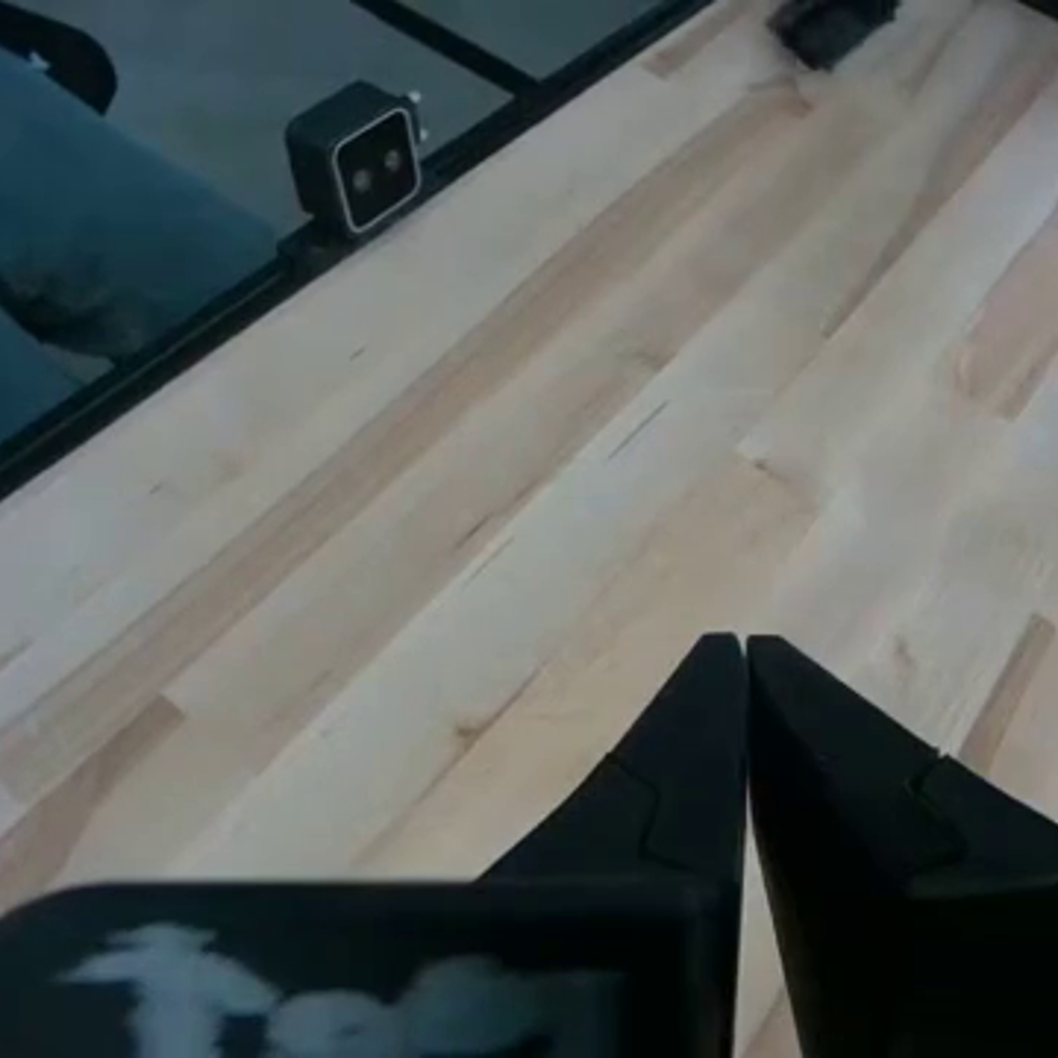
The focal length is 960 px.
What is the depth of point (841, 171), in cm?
49.1
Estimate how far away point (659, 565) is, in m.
0.35
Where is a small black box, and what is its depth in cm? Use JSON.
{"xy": [357, 136], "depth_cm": 37.8}
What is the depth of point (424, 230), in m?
0.43
